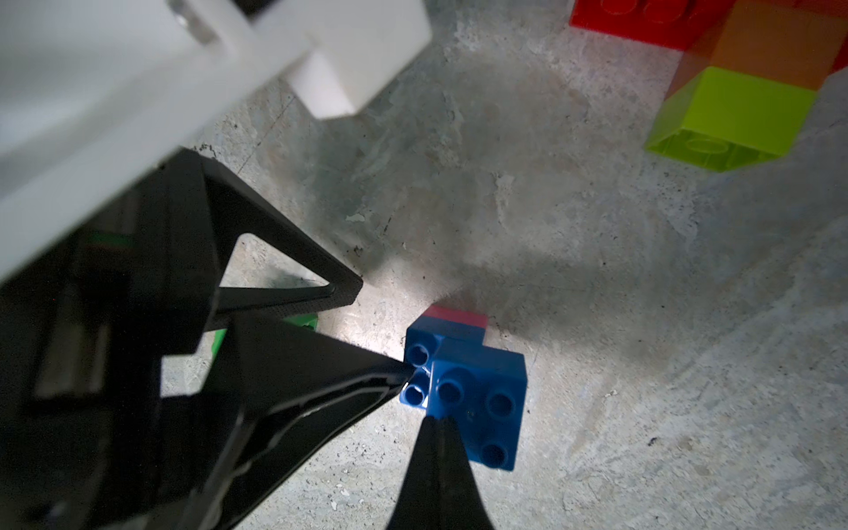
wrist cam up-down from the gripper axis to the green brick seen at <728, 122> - 0.082 metres up.
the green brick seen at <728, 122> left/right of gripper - Right.
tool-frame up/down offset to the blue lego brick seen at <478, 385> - 0.008 metres up.
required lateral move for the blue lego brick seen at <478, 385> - Right.
